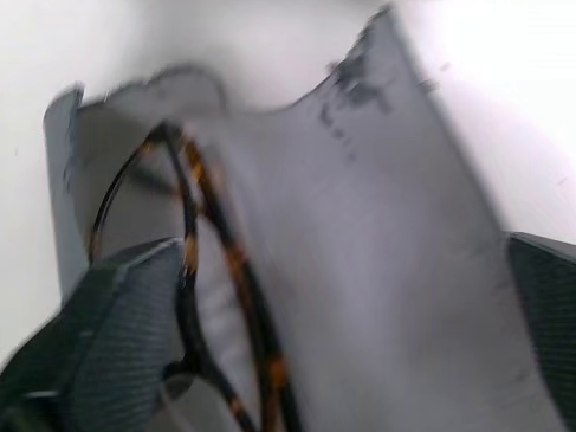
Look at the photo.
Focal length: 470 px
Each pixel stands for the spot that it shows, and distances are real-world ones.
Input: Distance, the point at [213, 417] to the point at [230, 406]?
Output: 0.7 cm
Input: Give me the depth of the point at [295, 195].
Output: 15.5 cm
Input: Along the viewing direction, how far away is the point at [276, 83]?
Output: 17.5 cm
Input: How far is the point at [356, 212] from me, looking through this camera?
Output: 15.2 cm
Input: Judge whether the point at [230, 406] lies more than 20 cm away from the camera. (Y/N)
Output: N
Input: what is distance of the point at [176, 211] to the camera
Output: 13.9 cm
